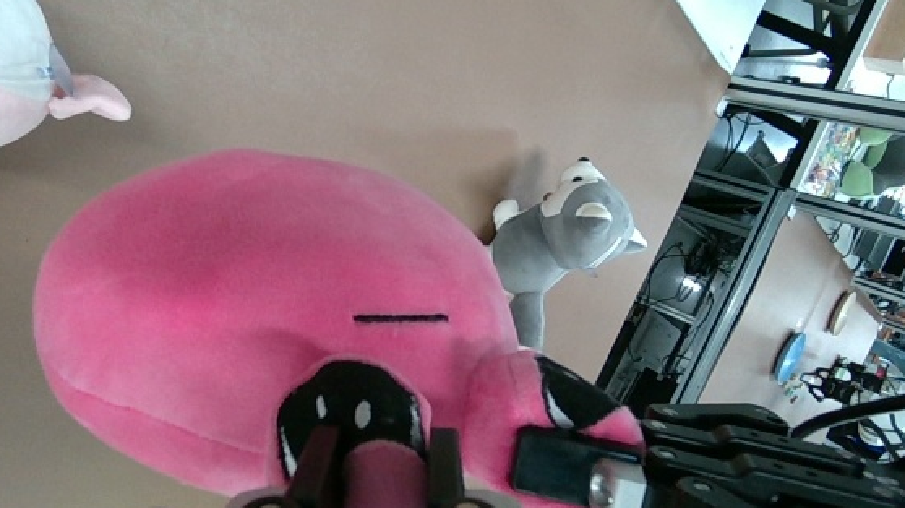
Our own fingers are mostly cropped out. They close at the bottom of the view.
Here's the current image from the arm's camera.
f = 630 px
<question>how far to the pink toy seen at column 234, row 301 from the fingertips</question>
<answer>approx. 6.8 cm</answer>
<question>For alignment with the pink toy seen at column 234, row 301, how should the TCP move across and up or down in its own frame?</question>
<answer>left 4.5 cm / up 4.6 cm</answer>
